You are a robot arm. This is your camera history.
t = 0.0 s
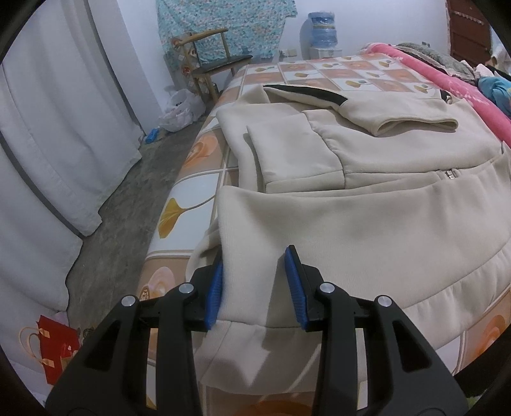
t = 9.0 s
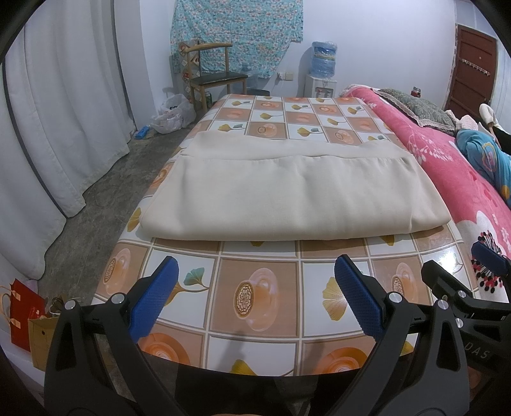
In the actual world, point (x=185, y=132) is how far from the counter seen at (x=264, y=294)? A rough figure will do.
about 163 cm
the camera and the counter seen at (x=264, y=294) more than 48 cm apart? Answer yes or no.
no
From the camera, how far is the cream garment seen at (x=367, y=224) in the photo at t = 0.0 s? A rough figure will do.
about 12 cm
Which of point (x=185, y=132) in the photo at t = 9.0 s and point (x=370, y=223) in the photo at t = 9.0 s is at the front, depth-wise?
point (x=370, y=223) in the photo at t = 9.0 s
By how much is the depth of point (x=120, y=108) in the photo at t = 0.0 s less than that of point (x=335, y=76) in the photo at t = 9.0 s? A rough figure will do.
34 cm
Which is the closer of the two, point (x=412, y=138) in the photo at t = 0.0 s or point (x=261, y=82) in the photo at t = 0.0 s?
point (x=412, y=138) in the photo at t = 0.0 s
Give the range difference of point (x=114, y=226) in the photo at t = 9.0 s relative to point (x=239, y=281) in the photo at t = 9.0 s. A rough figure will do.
about 67 cm
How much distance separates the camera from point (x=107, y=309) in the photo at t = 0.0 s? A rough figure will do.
about 62 cm
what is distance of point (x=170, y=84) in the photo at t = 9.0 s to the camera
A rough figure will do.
about 170 cm
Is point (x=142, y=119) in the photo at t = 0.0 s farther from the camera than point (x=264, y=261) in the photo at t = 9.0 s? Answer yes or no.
yes
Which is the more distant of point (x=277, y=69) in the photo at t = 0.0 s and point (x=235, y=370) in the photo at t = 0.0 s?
point (x=277, y=69) in the photo at t = 0.0 s
